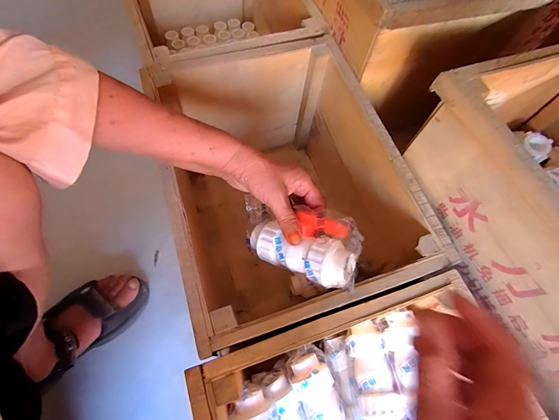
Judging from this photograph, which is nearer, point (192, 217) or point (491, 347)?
point (491, 347)

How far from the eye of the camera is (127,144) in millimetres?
285

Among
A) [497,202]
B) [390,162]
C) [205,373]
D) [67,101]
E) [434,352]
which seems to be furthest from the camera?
[390,162]

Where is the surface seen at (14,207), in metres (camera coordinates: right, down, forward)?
(-0.182, -0.002, 0.209)

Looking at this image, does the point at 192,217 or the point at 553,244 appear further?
the point at 192,217

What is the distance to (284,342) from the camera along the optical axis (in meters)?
0.305

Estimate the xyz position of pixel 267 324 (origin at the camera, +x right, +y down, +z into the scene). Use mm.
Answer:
(-12, 117, 310)

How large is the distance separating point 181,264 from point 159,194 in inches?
16.13

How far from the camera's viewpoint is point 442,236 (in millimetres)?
372

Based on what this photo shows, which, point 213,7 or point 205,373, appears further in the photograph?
point 213,7

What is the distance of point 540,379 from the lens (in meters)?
0.337

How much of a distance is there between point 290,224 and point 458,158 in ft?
0.709

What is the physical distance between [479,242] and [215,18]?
853 millimetres

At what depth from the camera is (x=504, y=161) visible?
0.299 m

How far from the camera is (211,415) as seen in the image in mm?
276

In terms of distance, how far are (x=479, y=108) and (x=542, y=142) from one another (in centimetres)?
23.9

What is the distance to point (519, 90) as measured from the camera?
1.336 ft

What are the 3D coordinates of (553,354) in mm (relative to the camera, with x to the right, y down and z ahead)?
(287, 152, 319)

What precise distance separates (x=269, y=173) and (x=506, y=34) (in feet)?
1.719

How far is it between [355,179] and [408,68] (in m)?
0.200

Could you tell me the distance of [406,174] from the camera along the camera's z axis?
0.411 metres

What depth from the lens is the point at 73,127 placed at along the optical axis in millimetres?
233

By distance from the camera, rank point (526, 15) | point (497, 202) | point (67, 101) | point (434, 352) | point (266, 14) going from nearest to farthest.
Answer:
point (434, 352) < point (67, 101) < point (497, 202) < point (526, 15) < point (266, 14)
